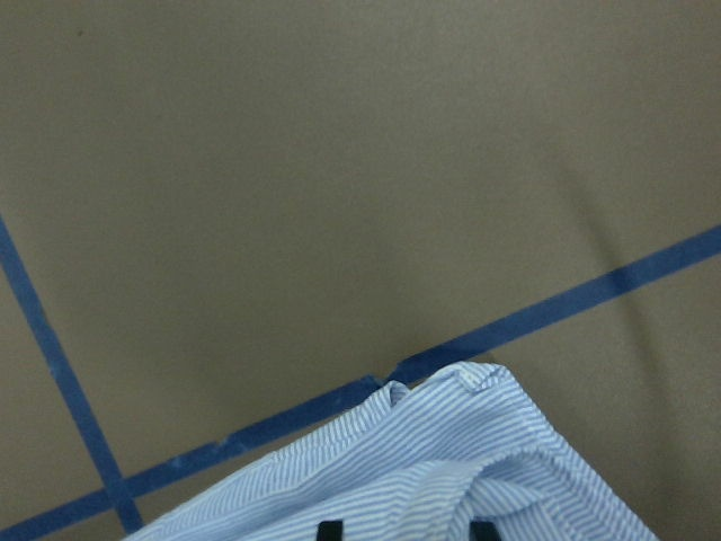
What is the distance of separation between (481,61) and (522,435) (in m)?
0.14

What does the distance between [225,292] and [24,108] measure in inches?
4.72

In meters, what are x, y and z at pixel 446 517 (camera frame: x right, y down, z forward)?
(0.028, 0.083, 0.174)

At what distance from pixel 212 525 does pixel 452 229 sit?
14.9cm

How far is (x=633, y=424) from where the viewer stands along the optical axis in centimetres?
19.9

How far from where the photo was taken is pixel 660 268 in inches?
7.67

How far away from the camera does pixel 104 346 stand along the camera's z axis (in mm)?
225

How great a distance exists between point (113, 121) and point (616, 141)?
0.665ft

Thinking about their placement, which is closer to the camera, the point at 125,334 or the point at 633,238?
the point at 633,238

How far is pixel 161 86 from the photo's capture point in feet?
0.71

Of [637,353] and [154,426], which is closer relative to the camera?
[637,353]

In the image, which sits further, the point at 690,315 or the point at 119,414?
the point at 119,414

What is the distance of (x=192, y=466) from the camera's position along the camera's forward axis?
22.2 cm

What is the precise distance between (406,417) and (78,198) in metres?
0.17

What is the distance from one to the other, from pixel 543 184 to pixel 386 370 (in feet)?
0.31

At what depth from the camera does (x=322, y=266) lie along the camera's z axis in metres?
0.21

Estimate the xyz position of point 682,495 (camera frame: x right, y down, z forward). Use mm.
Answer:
(122, 86, 198)

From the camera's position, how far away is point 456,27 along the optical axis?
0.20 m

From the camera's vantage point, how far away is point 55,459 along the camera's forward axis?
22.9cm

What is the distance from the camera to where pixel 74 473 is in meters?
0.23

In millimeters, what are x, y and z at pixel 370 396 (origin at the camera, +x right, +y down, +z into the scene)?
(3, 50, 206)
